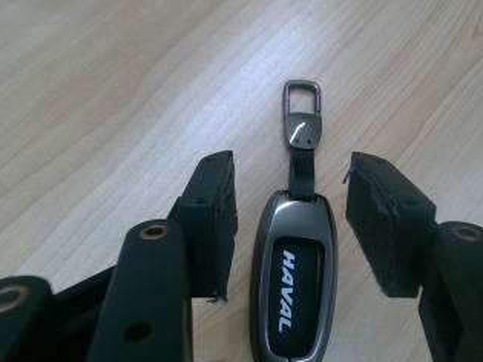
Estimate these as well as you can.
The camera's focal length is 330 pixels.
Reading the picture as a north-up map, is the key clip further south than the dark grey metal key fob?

no

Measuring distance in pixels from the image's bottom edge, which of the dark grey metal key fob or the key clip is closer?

the dark grey metal key fob

